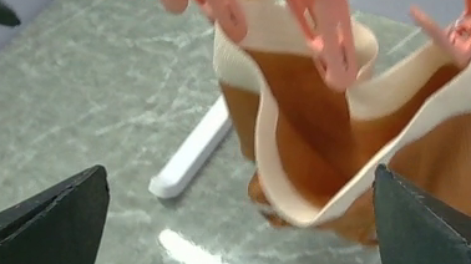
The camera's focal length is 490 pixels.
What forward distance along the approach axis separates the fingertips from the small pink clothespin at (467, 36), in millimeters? 85 mm
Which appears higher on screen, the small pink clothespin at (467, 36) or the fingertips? the small pink clothespin at (467, 36)
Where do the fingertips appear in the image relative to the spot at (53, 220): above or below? above
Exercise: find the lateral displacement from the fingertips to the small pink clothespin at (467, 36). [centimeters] 9.8 cm right
